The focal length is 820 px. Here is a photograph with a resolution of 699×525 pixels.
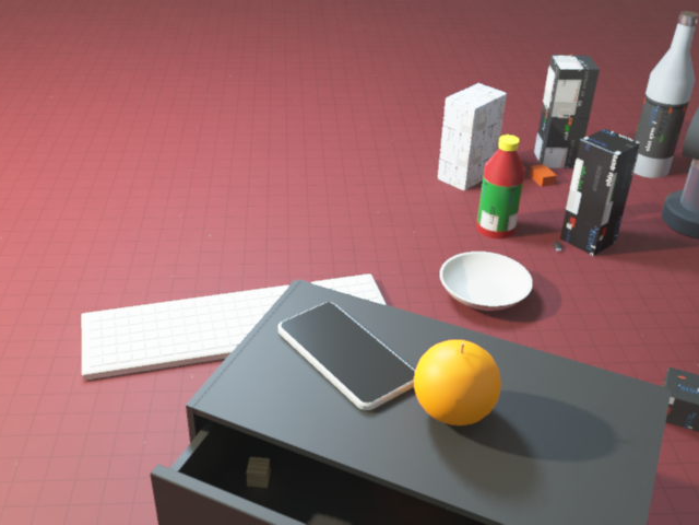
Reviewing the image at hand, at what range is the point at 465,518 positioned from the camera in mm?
774

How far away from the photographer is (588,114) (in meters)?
1.534

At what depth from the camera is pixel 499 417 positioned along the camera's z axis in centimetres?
74.0

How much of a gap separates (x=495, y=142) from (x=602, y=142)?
0.279m

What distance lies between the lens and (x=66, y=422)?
3.325 ft

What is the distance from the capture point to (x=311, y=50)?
6.833ft

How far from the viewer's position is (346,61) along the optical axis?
79.80 inches

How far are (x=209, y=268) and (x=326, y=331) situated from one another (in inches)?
20.41

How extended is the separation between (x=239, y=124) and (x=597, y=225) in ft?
2.564

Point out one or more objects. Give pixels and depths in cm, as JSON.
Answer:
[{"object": "box", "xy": [566, 109], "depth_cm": 152.8}, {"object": "phone", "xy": [348, 356], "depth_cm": 78.9}]

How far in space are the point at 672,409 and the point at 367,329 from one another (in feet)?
1.464

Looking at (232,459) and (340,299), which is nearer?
(232,459)

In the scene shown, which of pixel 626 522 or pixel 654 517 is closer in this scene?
pixel 626 522

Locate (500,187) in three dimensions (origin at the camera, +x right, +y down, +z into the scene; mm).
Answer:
(244, -121, 1331)

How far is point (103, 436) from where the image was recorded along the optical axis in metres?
0.996

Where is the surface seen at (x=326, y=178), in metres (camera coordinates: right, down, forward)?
(-0.044, -0.157, 1.540)

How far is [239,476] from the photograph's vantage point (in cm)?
80.6
